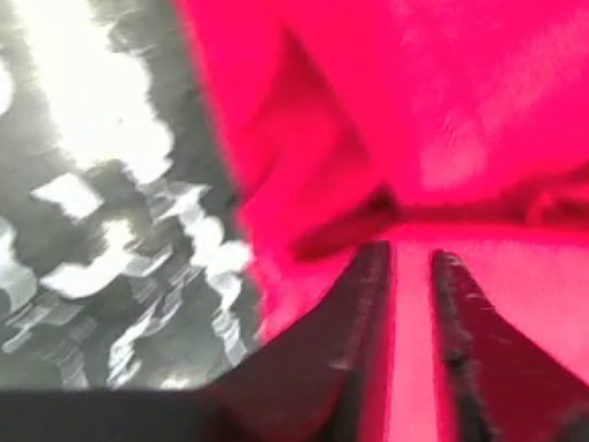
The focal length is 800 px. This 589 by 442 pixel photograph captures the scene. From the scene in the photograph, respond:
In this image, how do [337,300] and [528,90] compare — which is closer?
[337,300]

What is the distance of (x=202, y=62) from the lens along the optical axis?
16.4 cm

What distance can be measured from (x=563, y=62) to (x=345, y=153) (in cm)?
4.8

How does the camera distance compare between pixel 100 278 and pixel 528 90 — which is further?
pixel 100 278

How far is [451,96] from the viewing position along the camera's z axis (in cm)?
15.4

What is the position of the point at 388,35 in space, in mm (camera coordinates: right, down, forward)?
(18, -35, 148)

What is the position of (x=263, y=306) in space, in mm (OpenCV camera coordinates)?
(-7, 20, 197)

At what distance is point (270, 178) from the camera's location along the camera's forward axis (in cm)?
16.9

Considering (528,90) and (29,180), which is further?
(29,180)

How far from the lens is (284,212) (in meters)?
0.17

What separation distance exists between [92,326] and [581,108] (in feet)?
0.41

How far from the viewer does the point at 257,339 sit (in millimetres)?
208

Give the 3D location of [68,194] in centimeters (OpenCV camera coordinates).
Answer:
(-4.8, -0.6, 18.2)

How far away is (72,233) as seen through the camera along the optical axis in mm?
188

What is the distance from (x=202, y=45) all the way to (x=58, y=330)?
0.08m

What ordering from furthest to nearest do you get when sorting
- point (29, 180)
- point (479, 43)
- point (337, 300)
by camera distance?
point (29, 180)
point (479, 43)
point (337, 300)

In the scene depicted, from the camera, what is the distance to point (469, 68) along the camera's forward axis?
15.3cm

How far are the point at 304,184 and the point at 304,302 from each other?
29mm

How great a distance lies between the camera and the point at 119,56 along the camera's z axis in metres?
0.17

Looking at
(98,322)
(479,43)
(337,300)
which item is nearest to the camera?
(337,300)

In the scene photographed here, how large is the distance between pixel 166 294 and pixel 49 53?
63 mm

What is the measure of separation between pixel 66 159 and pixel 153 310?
4.4 centimetres

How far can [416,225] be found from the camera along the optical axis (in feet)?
0.55
